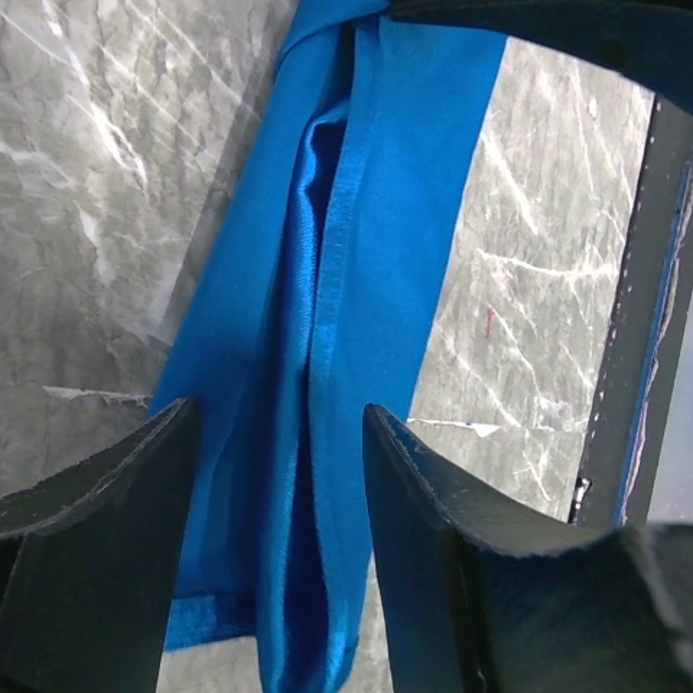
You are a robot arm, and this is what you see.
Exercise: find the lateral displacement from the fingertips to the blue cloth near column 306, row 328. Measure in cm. 0.7 cm right
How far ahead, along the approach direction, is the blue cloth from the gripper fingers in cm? 2.9 cm
